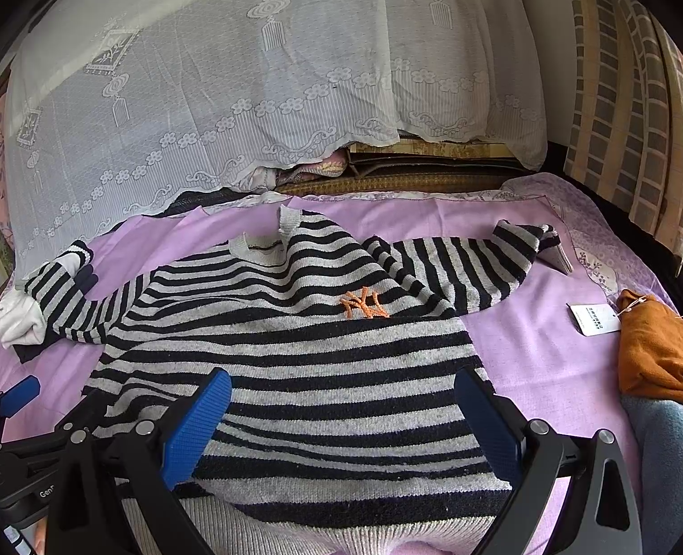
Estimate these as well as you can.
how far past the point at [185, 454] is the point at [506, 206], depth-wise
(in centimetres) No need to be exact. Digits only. 36
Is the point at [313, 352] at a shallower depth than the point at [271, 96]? Yes.
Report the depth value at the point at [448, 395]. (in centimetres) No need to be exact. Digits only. 19
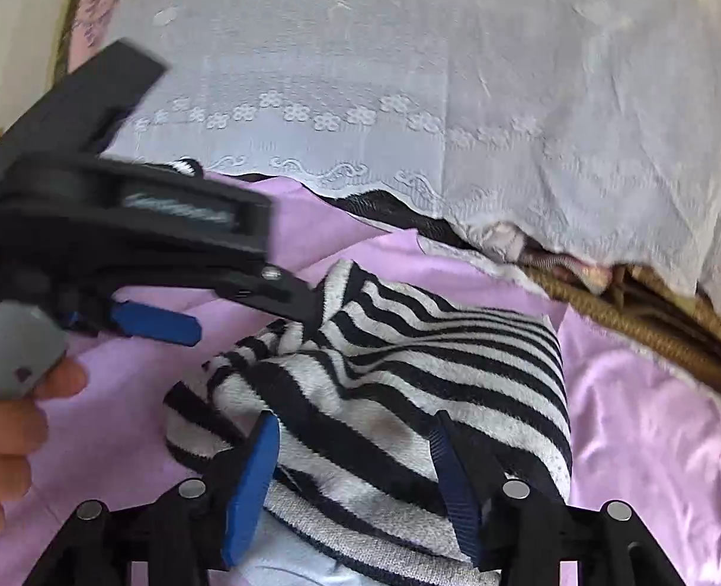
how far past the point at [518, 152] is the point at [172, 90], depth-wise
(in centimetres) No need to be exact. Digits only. 13
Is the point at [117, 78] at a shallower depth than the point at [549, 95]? Yes.
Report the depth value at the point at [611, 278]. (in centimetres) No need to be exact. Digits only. 52
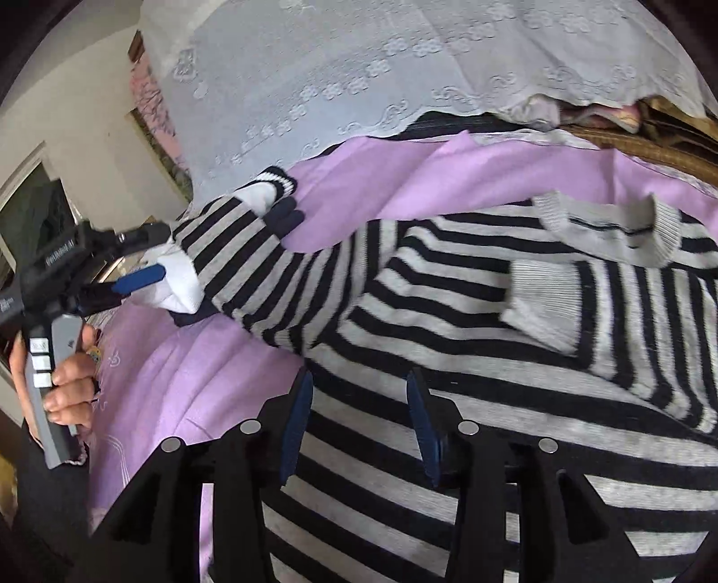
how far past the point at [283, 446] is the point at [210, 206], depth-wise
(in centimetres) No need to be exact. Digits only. 20
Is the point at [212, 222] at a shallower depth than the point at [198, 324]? Yes.
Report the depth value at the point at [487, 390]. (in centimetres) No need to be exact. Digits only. 13
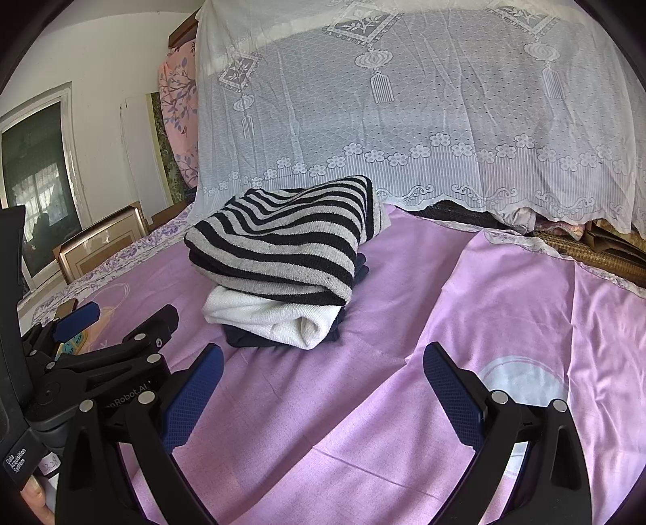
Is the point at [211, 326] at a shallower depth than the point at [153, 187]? Yes.
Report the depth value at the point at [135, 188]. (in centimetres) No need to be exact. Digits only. 114
